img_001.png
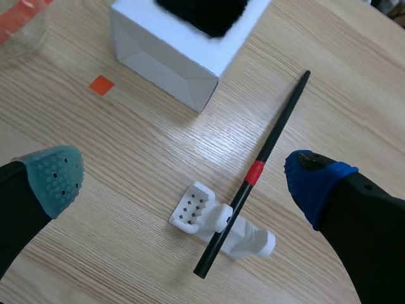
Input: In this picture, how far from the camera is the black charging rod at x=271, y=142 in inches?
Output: approximately 11.0 inches
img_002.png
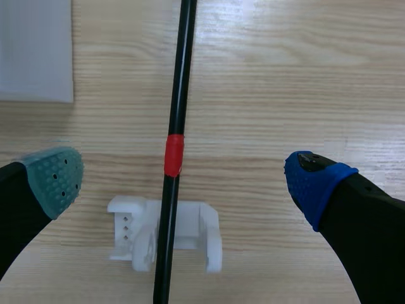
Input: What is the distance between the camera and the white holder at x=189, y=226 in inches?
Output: approximately 8.0 inches
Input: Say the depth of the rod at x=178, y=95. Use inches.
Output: approximately 7.2 inches
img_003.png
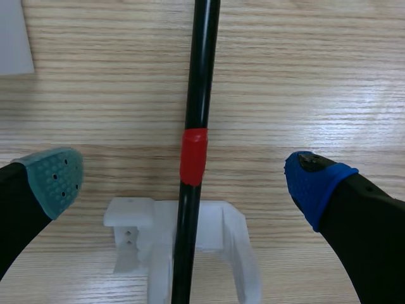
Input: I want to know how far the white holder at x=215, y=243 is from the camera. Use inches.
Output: approximately 6.3 inches
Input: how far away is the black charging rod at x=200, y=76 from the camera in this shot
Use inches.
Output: approximately 4.7 inches
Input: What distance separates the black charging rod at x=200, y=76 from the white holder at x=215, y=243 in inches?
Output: approximately 4.1 inches
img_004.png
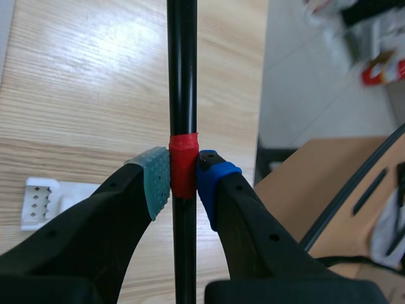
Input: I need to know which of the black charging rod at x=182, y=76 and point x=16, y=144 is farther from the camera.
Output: point x=16, y=144
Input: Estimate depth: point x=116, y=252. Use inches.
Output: approximately 3.2 inches
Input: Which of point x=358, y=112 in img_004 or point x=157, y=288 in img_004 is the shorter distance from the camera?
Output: point x=157, y=288 in img_004
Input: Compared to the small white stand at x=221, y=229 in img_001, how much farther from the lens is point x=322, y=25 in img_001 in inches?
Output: approximately 6.7 inches
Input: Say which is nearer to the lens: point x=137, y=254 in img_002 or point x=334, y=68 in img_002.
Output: point x=137, y=254 in img_002
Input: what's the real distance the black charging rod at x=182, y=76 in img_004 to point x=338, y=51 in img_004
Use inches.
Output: approximately 86.3 inches
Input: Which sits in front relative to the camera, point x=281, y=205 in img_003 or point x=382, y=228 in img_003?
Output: point x=382, y=228 in img_003
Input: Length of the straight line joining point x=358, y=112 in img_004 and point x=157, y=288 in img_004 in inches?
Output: approximately 87.6 inches
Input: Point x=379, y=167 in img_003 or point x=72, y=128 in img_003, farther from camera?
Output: point x=379, y=167 in img_003
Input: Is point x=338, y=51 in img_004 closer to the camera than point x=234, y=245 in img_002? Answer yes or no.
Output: no
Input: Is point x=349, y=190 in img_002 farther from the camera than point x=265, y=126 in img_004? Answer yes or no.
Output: no
